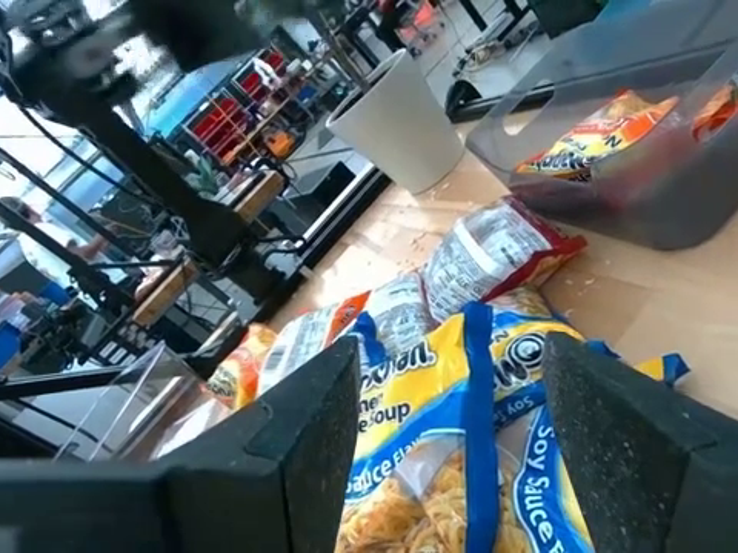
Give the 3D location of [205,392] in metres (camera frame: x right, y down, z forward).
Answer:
(-0.223, 0.160, 0.705)

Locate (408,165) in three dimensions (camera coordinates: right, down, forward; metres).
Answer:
(0.049, -0.137, 0.614)

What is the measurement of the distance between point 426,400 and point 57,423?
0.706 meters

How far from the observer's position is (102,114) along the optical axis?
1.937 ft

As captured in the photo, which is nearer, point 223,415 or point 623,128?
point 623,128

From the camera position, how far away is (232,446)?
64mm

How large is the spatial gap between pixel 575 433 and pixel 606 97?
1.318 feet

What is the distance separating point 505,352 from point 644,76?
0.940 feet

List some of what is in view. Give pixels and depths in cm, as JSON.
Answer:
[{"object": "grey bin", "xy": [668, 129], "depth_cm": 24.3}, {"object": "blue-and-yellow packet", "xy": [452, 401], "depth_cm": 20.8}]

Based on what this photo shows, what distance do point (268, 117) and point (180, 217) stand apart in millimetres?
4601

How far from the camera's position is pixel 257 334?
1.926ft

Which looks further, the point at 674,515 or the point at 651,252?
the point at 651,252

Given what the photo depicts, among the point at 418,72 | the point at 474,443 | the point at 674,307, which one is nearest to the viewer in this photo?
the point at 474,443

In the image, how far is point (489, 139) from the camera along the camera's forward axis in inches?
16.46

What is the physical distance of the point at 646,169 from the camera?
10.14 inches

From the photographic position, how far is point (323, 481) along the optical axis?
0.079 metres

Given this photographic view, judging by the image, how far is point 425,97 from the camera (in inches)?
23.08

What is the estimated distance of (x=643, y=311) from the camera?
0.266 m
